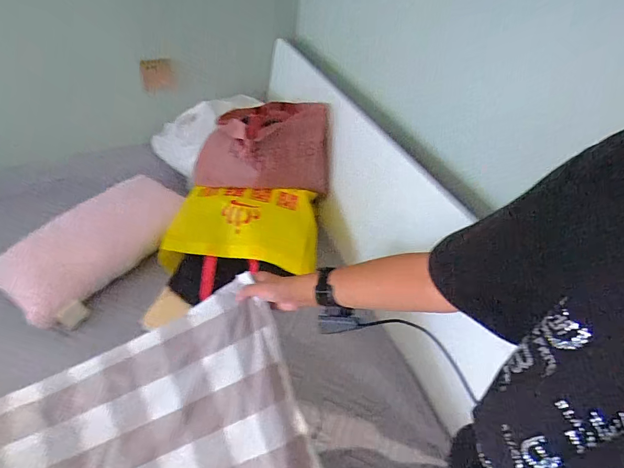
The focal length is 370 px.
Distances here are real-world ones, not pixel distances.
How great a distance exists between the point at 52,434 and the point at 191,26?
892 millimetres

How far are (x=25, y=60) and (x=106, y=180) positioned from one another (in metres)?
0.42

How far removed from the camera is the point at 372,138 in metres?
0.86

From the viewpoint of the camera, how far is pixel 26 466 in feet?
1.93

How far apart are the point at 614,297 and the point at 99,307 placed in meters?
0.93

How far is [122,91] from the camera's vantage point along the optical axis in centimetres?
118.4

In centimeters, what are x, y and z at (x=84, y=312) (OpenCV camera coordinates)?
(-51.6, 17.8, 81.8)

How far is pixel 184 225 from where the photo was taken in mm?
889

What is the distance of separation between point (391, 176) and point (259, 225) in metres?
0.34

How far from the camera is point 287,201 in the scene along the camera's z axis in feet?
3.11

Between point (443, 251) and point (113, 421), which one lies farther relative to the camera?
point (113, 421)

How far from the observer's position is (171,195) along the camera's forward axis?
1.10m

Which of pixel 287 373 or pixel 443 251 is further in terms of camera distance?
pixel 287 373

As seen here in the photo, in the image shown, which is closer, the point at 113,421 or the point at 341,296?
the point at 341,296

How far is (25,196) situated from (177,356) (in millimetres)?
1001

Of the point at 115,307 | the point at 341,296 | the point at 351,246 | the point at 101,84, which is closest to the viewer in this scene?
the point at 341,296

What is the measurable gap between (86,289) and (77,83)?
0.74 m

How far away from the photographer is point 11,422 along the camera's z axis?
2.012 ft

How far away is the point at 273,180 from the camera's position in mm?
963

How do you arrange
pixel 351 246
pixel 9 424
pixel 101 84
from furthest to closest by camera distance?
pixel 101 84 → pixel 351 246 → pixel 9 424

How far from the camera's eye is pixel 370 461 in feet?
2.37

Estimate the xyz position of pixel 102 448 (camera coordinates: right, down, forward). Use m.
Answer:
(-0.349, 0.357, 0.602)

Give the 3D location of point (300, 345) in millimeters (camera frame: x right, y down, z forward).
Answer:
(-26, 252, 828)
